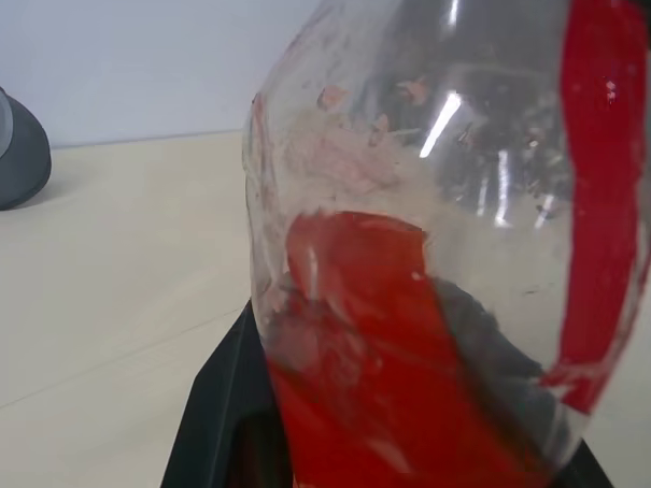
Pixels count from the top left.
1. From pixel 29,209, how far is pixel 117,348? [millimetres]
217 mm
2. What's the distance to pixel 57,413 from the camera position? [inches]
8.2 in
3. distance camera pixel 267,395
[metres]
0.066 m
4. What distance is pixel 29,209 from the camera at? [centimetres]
37.9 cm
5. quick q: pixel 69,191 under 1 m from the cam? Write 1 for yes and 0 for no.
1
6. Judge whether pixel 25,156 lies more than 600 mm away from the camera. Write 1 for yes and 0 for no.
0
